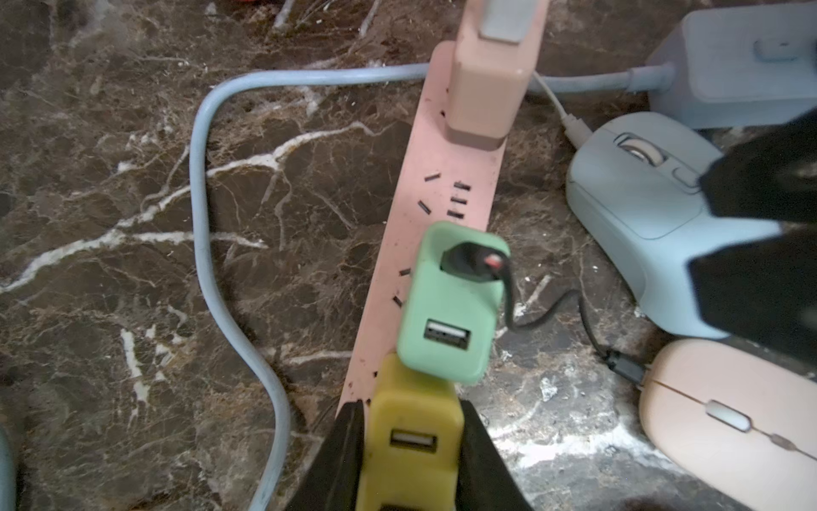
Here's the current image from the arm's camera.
Query: If a horizontal line swept up the image from its bottom edge, which would it touch first, the yellow adapter @ (409,469) or the green adapter @ (452,305)?
Result: the yellow adapter
Query: With fake shallow focus locked on the nearest part of the scene, which of the yellow adapter @ (409,469) or the pink power strip would look softer?
Result: the pink power strip
Query: For the pink power strip and the green adapter @ (452,305) to be equally far from the camera by moving only the pink power strip, should the pink power strip go away from the camera or toward the camera?
Result: toward the camera
